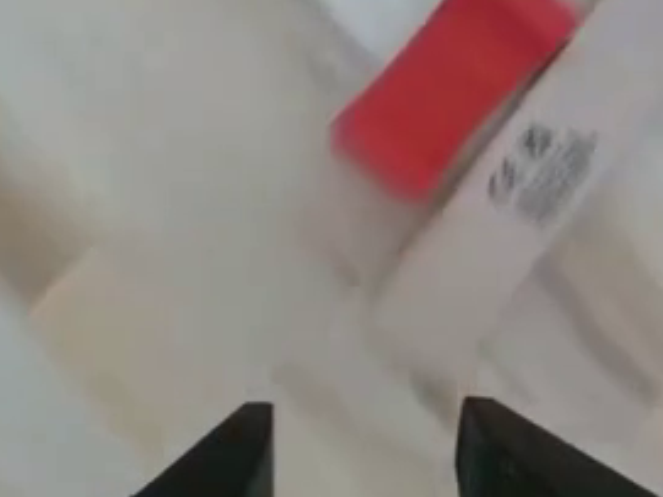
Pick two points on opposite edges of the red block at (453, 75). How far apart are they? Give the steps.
Actual size ≈ 2.9 cm
Opposite edges: (411, 39), (495, 110)
Size in the image = √((495 − 411)² + (110 − 39)²) = 110 px
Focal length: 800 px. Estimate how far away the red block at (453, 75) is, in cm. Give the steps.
Distance from the camera = focal length × actual size / size in the image = 800 × 2.9 / 110 = 21.1 cm
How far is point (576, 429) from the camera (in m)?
0.236
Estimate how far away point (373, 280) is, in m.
0.233
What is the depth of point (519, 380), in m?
0.235
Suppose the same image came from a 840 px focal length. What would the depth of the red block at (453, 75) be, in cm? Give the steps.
Distance from the camera = focal length × actual size / size in the image = 840 × 2.9 / 110 = 22.1 cm
